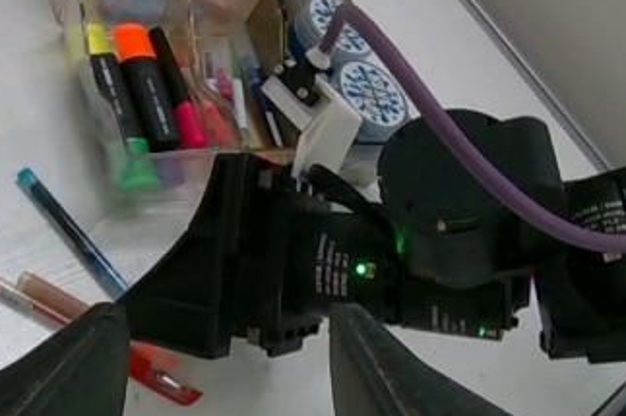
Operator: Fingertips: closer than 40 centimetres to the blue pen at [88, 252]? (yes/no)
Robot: Yes
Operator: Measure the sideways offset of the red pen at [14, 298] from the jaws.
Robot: Left 13.3 centimetres
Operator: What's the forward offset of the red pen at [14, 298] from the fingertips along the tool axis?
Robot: 16.5 centimetres
